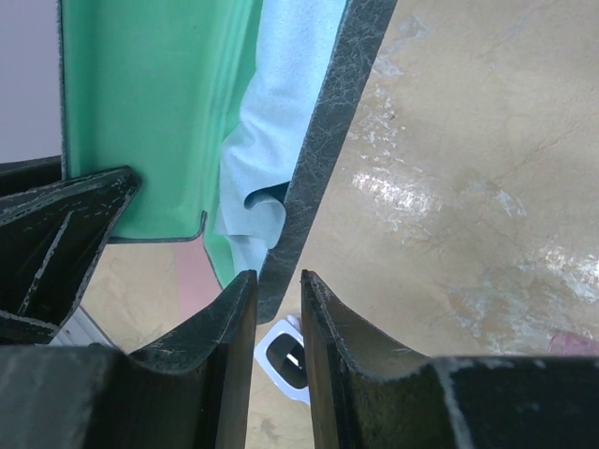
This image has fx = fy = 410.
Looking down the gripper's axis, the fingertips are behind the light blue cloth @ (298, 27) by 5 cm.
